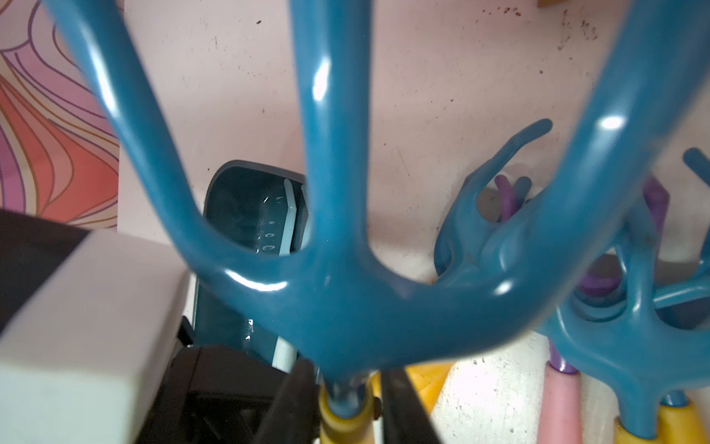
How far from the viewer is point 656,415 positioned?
13.6cm

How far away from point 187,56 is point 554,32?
43.9 centimetres

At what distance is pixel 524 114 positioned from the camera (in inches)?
7.29

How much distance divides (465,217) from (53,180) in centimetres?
71.1

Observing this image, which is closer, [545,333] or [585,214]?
[585,214]

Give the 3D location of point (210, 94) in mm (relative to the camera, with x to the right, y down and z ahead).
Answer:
(-190, -156, 367)

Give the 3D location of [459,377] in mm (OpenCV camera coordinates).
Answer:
(79, 109, 216)

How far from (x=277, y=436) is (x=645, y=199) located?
0.612ft

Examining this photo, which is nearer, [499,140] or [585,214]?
[585,214]

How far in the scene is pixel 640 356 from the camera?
0.432ft

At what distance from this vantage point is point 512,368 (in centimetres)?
19.7

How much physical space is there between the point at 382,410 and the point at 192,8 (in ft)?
1.65

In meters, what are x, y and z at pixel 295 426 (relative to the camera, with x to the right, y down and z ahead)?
(-0.014, 0.045, 0.068)

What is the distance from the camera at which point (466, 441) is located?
21.5 cm

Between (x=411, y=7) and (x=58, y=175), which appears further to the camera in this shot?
(x=58, y=175)

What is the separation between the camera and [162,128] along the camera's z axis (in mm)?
65

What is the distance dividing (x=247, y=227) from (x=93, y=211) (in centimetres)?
46.7

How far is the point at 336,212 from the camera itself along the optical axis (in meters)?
0.06

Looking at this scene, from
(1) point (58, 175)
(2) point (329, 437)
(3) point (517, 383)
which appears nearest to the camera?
(2) point (329, 437)

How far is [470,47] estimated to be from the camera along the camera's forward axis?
0.20 m

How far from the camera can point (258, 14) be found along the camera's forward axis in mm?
317

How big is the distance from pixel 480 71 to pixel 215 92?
0.32 metres

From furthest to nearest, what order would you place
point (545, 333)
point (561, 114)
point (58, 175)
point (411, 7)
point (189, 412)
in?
point (58, 175)
point (411, 7)
point (561, 114)
point (545, 333)
point (189, 412)
